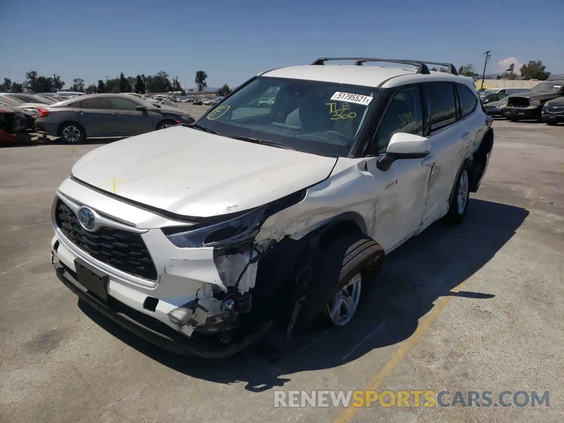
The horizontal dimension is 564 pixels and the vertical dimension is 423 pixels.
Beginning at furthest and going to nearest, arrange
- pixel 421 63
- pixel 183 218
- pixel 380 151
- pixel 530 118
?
pixel 530 118 > pixel 421 63 > pixel 380 151 > pixel 183 218

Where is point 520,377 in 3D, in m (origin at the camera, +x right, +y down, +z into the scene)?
(1.63, 1.14, 3.04)

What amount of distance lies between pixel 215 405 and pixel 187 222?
1.11m

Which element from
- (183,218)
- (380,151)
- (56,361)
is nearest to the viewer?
(183,218)

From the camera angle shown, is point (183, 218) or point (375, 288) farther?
point (375, 288)

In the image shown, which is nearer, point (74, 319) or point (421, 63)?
point (74, 319)

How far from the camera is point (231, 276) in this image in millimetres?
2535

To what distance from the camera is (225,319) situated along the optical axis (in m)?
2.57

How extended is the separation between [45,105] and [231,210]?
13.4 m

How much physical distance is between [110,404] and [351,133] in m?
2.56

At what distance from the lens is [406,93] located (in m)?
4.10

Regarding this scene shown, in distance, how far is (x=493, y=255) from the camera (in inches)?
200

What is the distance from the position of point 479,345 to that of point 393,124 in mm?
1915

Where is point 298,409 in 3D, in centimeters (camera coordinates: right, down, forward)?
(10, 120, 268)

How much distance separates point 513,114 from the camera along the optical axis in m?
21.4

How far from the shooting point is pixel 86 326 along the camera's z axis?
3.38 meters

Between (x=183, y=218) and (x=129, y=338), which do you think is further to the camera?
(x=129, y=338)

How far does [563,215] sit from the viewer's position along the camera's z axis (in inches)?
262

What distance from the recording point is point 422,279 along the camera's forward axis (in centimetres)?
439

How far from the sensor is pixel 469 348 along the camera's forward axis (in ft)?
11.0

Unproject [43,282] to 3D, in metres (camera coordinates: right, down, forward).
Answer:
(-2.18, 0.65, 4.05)

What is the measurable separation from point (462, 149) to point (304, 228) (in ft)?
10.2

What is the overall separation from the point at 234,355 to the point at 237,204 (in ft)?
3.84
